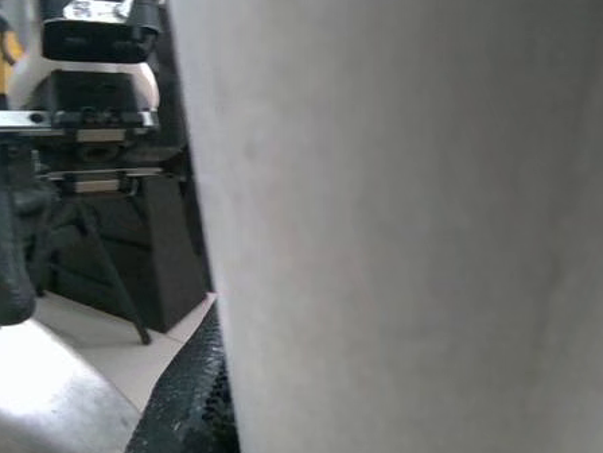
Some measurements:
Can you tell how far the spot at (522, 22) is from the camera?
(A) 0.078 m
(B) 0.038 m
(B)
Can you tell how far the leg @ (462, 205) is from the camera?
(A) 0.045 m
(B) 0.031 m
(A)
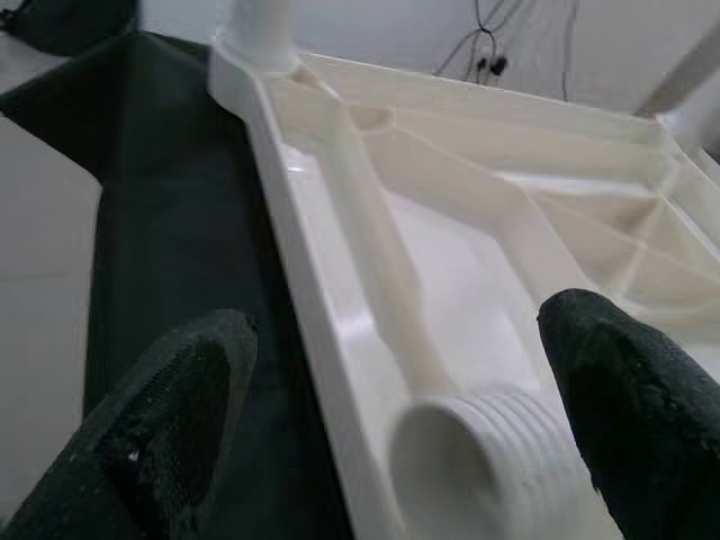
Can you tell how far the spot at (182, 89) is from the camera?
(A) 0.499 m
(B) 1.665 m
(C) 0.273 m
(D) 0.912 m
(C)
Can you tell how far the spot at (141, 134) is from the camera?
(A) 0.436 m
(B) 0.240 m
(C) 0.793 m
(D) 1.439 m
(B)
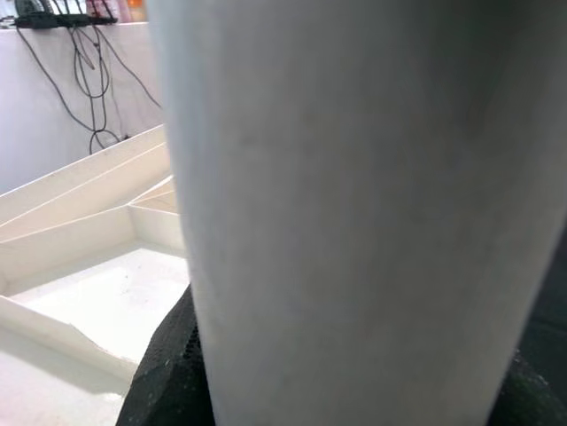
Can you tell how far the white leg @ (373, 205) is from the camera?
(A) 0.067 m
(B) 0.044 m
(C) 0.101 m
(D) 0.153 m
(B)
Can you tell how far the spot at (361, 39) is from the camera?
(A) 0.069 m
(B) 0.124 m
(C) 0.038 m
(C)
